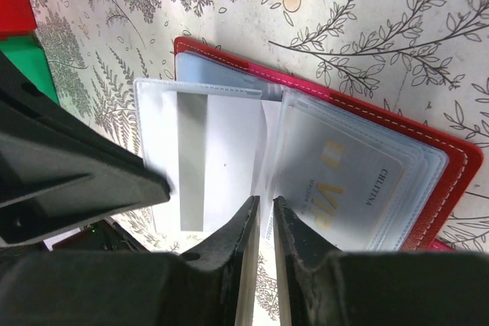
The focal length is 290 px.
> What's the left-right separation from the fingertips to the red cover at (465,155)?
66 mm to the right
> Is the fingertip distance to the pale grey VIP credit card at (339,176) shorter than 100 mm?
yep
